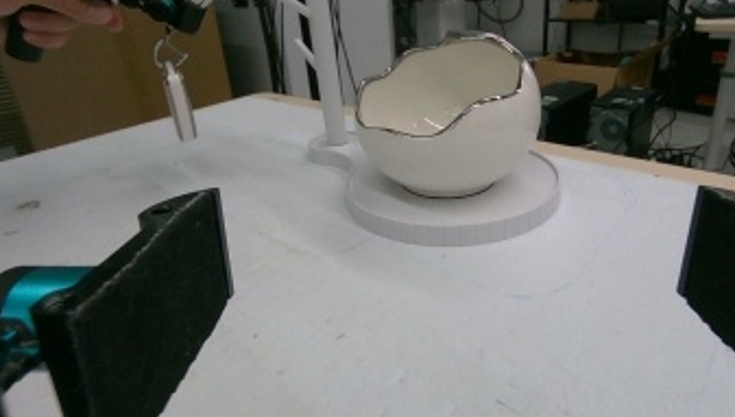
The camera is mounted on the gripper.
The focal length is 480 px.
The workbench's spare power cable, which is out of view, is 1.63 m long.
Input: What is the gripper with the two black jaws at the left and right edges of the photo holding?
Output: Nothing
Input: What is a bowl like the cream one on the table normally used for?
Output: Holding small items or food
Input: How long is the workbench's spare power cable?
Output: The spare power cable is 1.63 m long.
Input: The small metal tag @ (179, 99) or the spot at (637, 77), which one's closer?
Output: The small metal tag @ (179, 99) is closer to the camera.
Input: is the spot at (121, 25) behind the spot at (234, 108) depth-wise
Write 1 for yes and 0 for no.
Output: 0
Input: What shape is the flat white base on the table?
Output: Round, like a disc
